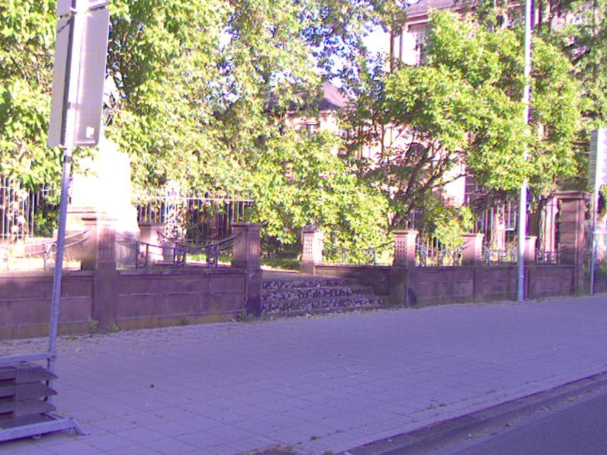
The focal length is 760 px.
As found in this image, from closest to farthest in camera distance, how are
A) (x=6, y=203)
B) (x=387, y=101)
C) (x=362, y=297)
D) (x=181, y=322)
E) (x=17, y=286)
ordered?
(x=17, y=286), (x=181, y=322), (x=362, y=297), (x=387, y=101), (x=6, y=203)

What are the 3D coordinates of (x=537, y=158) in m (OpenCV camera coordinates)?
(5.56, -1.63, 20.55)

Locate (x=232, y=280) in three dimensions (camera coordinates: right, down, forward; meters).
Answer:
(-1.07, 0.77, 11.56)

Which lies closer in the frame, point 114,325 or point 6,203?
point 114,325

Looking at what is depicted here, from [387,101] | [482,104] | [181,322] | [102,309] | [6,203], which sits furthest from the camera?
[6,203]

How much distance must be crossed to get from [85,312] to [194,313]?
6.59 feet

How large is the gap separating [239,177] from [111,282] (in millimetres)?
27303

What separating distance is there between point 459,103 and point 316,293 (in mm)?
6477

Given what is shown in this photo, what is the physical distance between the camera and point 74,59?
5.07m

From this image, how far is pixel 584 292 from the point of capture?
22570mm

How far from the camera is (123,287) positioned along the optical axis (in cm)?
980

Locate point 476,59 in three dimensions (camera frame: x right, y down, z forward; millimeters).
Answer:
(4007, -3899, 19762)

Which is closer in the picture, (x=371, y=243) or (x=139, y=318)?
(x=139, y=318)

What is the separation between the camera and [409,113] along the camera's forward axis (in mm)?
22147

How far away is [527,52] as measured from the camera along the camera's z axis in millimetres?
19679

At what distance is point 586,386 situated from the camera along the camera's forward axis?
28.5ft

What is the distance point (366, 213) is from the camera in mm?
19129

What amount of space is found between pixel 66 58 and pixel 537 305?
14.2 m

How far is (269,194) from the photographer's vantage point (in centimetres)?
1991

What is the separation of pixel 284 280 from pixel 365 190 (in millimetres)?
6218

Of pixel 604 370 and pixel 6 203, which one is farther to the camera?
pixel 6 203

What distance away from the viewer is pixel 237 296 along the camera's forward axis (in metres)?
11.7

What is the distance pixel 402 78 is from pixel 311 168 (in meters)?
3.06
